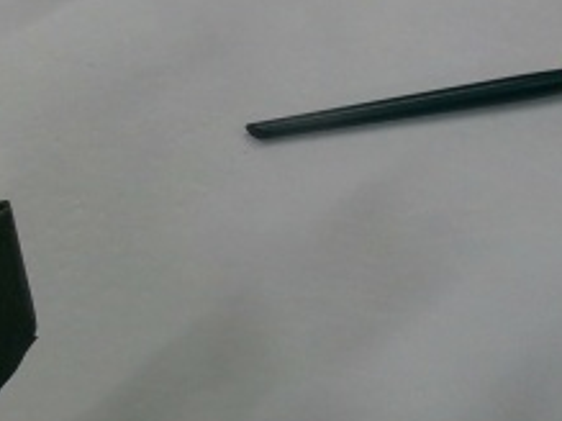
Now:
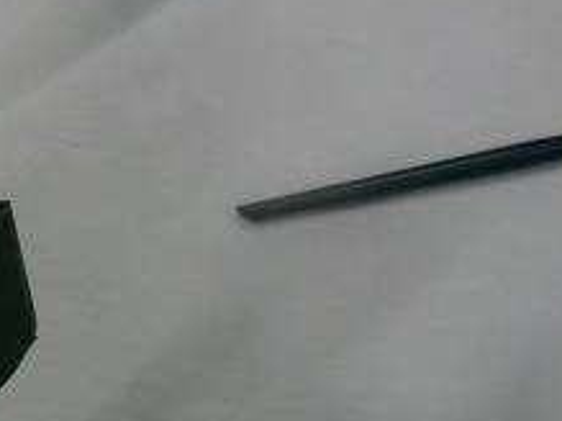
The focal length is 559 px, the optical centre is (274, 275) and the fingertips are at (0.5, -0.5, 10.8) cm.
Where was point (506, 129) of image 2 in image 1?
[508, 64]
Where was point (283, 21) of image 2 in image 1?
out of view
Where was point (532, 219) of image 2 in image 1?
[531, 148]
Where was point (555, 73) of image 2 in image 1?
[556, 13]
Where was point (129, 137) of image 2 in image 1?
[141, 58]
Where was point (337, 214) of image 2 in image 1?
[343, 136]
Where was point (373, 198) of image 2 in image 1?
[378, 122]
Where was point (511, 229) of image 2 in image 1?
[511, 157]
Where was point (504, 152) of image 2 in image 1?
[506, 83]
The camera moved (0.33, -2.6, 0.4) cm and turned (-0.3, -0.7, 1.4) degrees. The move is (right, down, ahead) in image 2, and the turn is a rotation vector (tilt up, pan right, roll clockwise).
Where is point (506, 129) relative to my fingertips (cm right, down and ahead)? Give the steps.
Match in image 1: (508, 64)
Lens distortion: small
With the camera's turn undone = (508, 64) rotated by (0.3, 0.7, -1.4) degrees = (511, 54)
Parallax in y = 54 - 129 = -75 px
Pixels from centre = 54 - 275 = -221 px
Depth = (focal length * move down - pixels from centre * move ahead) / parallax = (559 * (-2.6) - (-221) * 0.4) / (-75) = (-1453.4 - (-88.4)) / (-75) = -1365 / (-75) = 18.2 cm
Right of the camera = (x - centre x) * depth / focal length = (506 - 274) * 18.2 / 559 = 7.6 cm
Down from the camera = (y - centre y) * depth / focal length = (129 - 275) * 18.2 / 559 = -4.8 cm
Offset = (right, down, depth) - fingertips = (7.6, -4.8, 18.2) - (0.5, -0.5, 10.8) = (7.1, -4.3, 7.4) cm
Would the fingertips close on that exact spot? no
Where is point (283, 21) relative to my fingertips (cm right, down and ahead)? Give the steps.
Match in image 1: out of view, so can't triangulate
Depth ~ 18.7 cm
Right of the camera = (x - centre x) * depth / focal length = (283 - 274) * 18.7 / 559 = 0.3 cm
Down from the camera = (y - centre y) * depth / focal length = (21 - 275) * 18.7 / 559 = -8.5 cm
Offset = (right, down, depth) - fingertips = (0.3, -8.5, 18.7) - (0.5, -0.5, 10.8) = (-0.2, -8.0, 7.9) cm
Would the fingertips close on that exact spot? no
